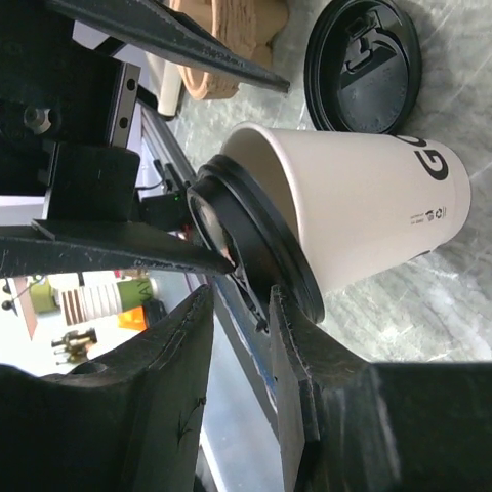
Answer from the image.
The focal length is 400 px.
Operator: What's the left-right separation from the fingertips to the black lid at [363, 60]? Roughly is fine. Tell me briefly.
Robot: Roughly 7 centimeters to the right.
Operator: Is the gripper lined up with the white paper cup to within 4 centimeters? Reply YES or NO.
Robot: NO
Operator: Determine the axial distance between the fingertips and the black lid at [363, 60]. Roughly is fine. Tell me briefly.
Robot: 16 centimeters from the fingertips.
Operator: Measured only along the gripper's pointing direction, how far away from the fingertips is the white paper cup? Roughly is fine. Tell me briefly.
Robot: Approx. 3 centimeters.
